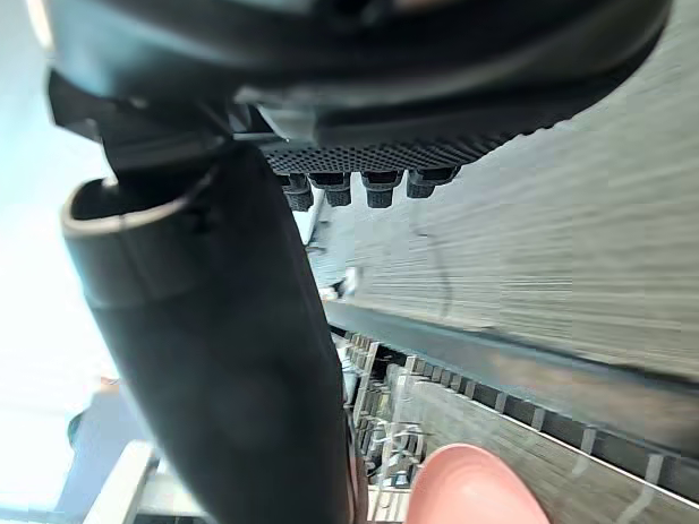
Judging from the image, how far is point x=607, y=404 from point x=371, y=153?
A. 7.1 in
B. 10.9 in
A
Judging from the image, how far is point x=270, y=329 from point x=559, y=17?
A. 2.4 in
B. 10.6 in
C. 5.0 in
A
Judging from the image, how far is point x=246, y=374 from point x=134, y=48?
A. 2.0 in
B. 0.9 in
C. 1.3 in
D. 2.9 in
A
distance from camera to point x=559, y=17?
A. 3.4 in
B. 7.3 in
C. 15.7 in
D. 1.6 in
D
